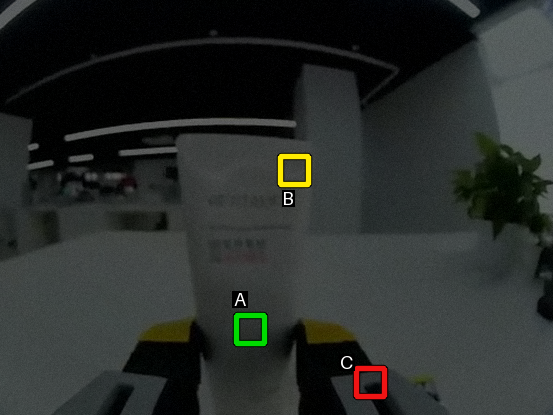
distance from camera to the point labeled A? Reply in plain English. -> The picture puts the point labeled A at a depth of 0.092 m.
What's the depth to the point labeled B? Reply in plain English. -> The depth of the point labeled B is 0.098 m.
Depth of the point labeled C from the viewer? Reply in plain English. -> The distance between the camera and the point labeled C comes out to 0.056 m.
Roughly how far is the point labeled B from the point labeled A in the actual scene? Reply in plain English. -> The 3D distance between the point labeled B and the point labeled A comes to 0.072 m.
